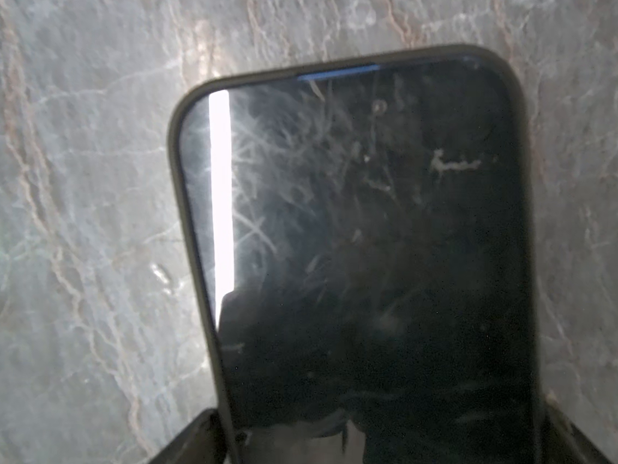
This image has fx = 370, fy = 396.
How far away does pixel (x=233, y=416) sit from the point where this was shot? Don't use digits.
Four inches.
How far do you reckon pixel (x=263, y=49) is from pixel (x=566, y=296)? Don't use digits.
Four inches.
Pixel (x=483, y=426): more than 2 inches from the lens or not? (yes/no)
Yes.
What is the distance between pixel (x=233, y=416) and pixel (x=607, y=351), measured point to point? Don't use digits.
Four inches.
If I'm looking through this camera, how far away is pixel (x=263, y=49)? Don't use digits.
Three inches.
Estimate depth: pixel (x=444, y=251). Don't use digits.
Three inches.
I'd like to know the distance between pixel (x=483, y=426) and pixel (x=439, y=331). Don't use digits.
One inch.
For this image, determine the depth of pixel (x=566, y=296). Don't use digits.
Three inches.
